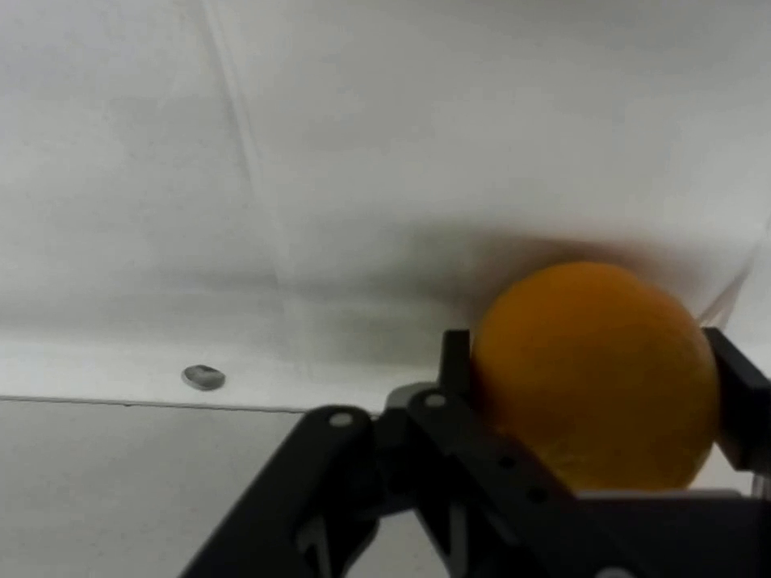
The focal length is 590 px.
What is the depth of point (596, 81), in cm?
12.5
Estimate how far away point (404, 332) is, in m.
0.18
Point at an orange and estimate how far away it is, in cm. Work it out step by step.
Location: (593, 358)
Endpoints: (478, 377), (716, 375)
Size in the image = sqrt((716 - 478)^2 + (377 - 375)^2) = 238 px
Physical size ≈ 5.6 cm
Distance from the camera = focal length * physical size / size in the image = 590 * 5.6 / 238 = 13.9 cm
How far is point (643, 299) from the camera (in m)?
0.14
